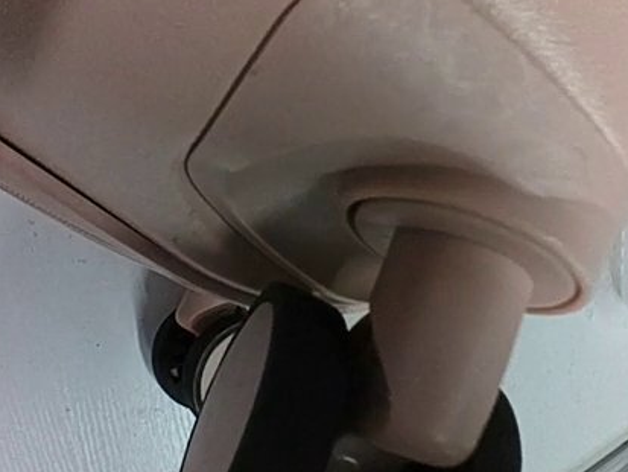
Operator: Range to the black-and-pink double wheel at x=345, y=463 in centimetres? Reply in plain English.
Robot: The estimated depth of the black-and-pink double wheel at x=345, y=463 from the camera is 7.8 cm.
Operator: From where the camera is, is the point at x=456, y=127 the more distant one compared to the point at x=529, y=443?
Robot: No
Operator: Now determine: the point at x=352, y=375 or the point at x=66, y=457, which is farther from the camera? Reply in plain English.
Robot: Of the pair the point at x=352, y=375 and the point at x=66, y=457, the one farther out is the point at x=66, y=457.
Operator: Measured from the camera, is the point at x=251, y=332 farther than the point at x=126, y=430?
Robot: No
